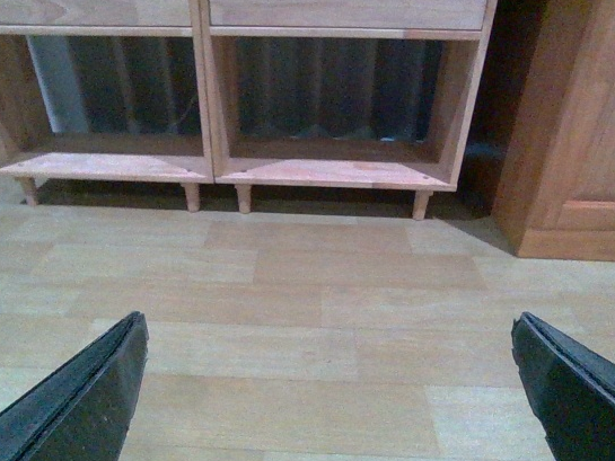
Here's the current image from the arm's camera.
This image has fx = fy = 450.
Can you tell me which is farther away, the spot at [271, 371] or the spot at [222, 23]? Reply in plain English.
It's the spot at [222, 23].
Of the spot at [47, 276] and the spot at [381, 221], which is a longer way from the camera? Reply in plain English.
I think the spot at [381, 221].
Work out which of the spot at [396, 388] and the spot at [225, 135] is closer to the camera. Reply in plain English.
The spot at [396, 388] is the nearer one.
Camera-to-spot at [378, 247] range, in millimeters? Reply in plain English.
1081 mm from the camera.
